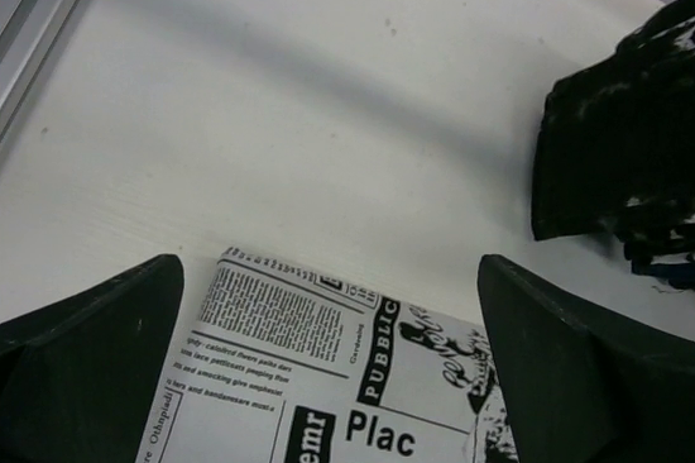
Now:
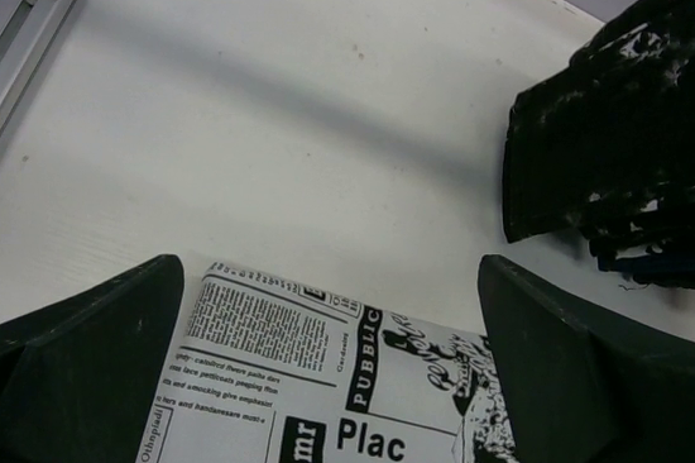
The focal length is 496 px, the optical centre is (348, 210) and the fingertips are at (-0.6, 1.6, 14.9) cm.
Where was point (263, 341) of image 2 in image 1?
[276, 329]
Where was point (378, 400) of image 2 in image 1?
[390, 393]
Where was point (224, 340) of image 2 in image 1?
[236, 327]
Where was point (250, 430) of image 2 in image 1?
[259, 418]
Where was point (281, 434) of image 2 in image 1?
[289, 423]
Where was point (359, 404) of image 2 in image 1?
[371, 396]
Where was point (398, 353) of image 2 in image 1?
[414, 347]
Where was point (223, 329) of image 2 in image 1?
[235, 316]
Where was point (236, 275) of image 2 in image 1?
[251, 261]
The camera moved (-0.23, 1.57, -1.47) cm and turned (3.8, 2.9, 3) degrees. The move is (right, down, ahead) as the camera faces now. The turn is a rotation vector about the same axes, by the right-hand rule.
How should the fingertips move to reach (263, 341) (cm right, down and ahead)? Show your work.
Match in image 1: (276, 329)
Lens distortion: small
Without the rotation = (276, 329) rotated by (-3.8, -2.9, -3) degrees = (256, 370)
Shift in y = 370 - 341 = 29 px
Pixels from centre = 370 - 210 = 160 px
Depth = (focal length * move down - pixels from centre * move ahead) / shift = (496 * 1.57 - 160 * (-1.47)) / 29 = (778.72 - (-235.2)) / 29 = 1013.92 / 29 = 35.0 cm
Right of the camera = (x - centre x) * depth / focal length = (263 - 348) * 35.0 / 496 = -6.0 cm
Down from the camera = (y - centre y) * depth / focal length = (341 - 210) * 35.0 / 496 = 9.2 cm
Offset = (right, down, depth) - fingertips = (-6.0, 9.2, 35.0) - (-0.6, 1.6, 14.9) = (-5.4, 7.6, 20.1) cm
Between the fingers? no
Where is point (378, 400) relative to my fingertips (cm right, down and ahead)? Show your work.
Match in image 1: (390, 393)
Lens distortion: small
Without the rotation = (390, 393) rotated by (-3.8, -2.9, -3) degrees = (376, 429)
Shift in y = 429 - 400 = 29 px
Pixels from centre = 429 - 210 = 219 px
Depth = (focal length * move down - pixels from centre * move ahead) / shift = (496 * 1.57 - 219 * (-1.47)) / 29 = (778.72 - (-321.93)) / 29 = 1100.65 / 29 = 38.0 cm
Right of the camera = (x - centre x) * depth / focal length = (378 - 348) * 38.0 / 496 = 2.3 cm
Down from the camera = (y - centre y) * depth / focal length = (400 - 210) * 38.0 / 496 = 14.6 cm
Offset = (right, down, depth) - fingertips = (2.3, 14.6, 38.0) - (-0.6, 1.6, 14.9) = (2.9, 13.0, 23.1) cm
Between the fingers? no
